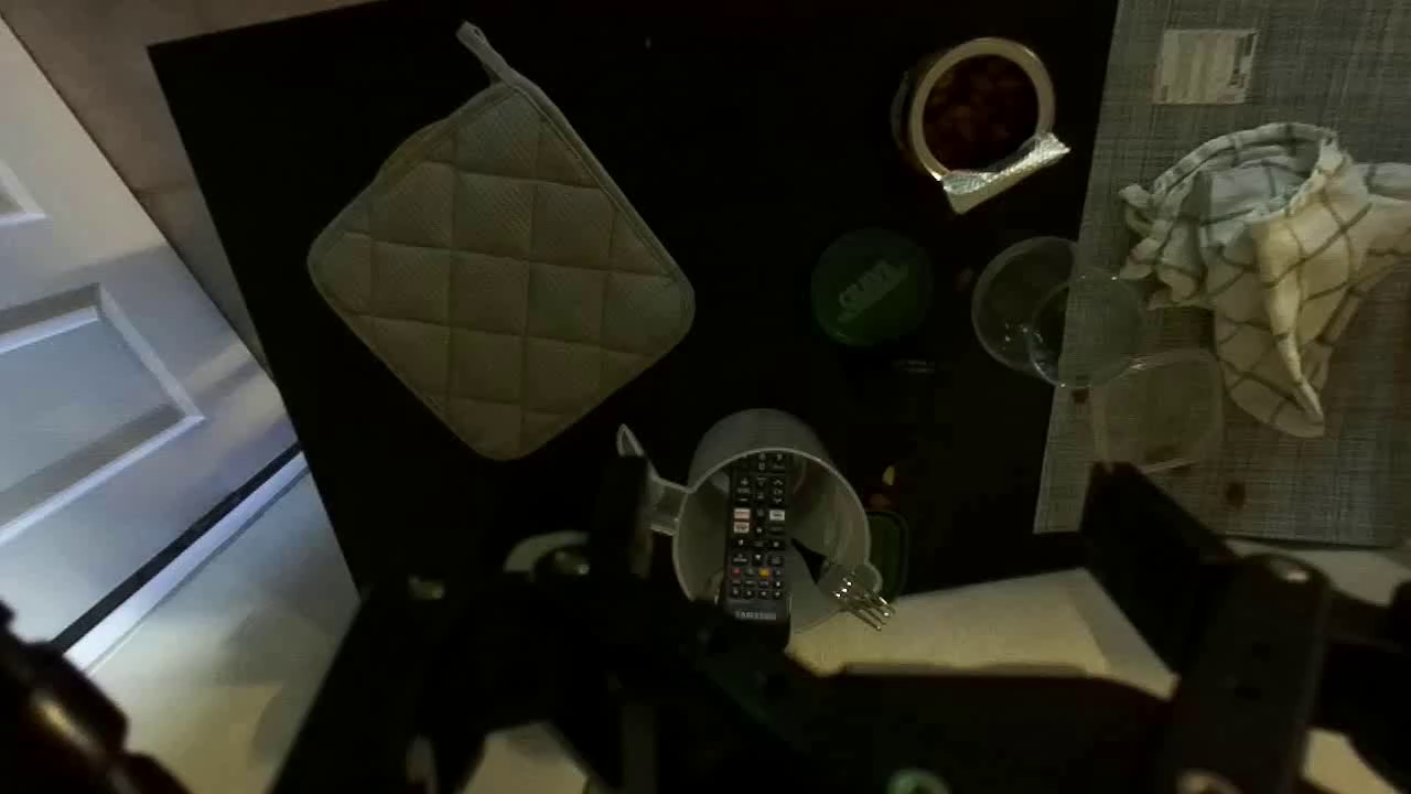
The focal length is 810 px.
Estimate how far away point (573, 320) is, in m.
0.571
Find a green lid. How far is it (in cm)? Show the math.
Position in the image: (871, 288)
Edge pixels: (809, 288), (933, 288)
Size in the image = 933 - 809 = 124 px
True size ~ 8.8 cm
Distance = focal length * true size / size in the image = 810 * 8.8 / 124 = 57.5 cm
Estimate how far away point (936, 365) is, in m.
0.599
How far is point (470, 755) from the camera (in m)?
0.110
